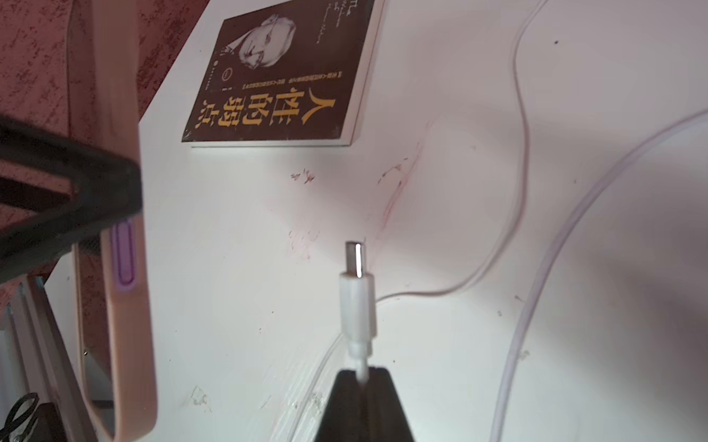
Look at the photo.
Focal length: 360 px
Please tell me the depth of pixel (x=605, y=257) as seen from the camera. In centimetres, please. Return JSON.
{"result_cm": 17.9}
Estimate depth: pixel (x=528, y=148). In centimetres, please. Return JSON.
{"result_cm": 21.1}
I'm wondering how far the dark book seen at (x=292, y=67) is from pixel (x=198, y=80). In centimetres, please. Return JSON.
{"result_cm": 17.6}
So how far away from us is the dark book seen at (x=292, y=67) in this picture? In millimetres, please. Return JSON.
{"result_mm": 323}
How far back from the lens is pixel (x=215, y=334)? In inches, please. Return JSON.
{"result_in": 11.9}
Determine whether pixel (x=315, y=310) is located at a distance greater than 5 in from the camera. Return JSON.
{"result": true}
